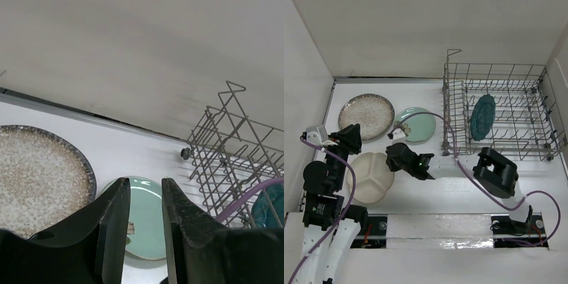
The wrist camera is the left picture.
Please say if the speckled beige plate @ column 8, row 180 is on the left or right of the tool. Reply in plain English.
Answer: Left, that's it.
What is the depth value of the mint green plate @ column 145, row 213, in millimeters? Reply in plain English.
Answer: 582 mm from the camera.
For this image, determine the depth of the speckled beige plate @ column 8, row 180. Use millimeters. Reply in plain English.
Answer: Estimated at 504 mm.
